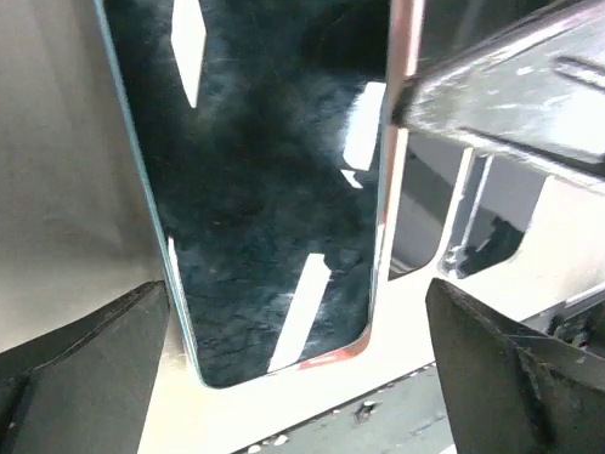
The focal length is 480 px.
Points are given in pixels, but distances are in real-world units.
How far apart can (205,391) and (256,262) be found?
7.9 cm

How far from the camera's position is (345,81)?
0.423 feet

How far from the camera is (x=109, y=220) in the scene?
5.51 inches

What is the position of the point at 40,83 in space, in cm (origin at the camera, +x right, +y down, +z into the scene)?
(-6.4, -3.5, 11.4)

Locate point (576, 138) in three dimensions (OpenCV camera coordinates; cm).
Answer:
(6.8, -2.2, 11.8)

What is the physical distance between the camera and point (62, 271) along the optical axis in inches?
5.42

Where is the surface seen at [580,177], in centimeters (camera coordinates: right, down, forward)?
(6.8, -1.2, 11.8)

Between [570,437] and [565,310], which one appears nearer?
[570,437]

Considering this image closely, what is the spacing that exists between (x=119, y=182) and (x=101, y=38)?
0.130ft

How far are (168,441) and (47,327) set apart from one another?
0.279 feet

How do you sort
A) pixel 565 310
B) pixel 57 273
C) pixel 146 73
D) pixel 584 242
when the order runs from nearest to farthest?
pixel 146 73
pixel 57 273
pixel 584 242
pixel 565 310

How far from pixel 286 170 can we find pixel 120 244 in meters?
0.056

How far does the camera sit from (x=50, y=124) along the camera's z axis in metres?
0.119

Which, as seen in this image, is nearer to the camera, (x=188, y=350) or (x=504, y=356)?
(x=504, y=356)

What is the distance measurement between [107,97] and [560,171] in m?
0.117

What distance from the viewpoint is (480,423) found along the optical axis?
0.105m

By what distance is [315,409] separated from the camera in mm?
260

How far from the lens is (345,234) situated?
0.521 feet

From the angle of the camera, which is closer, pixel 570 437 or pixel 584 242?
pixel 570 437

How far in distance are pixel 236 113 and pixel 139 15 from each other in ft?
0.106

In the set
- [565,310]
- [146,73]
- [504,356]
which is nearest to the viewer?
[504,356]

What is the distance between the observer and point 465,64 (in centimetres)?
10.4

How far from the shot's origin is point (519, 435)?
0.086 metres
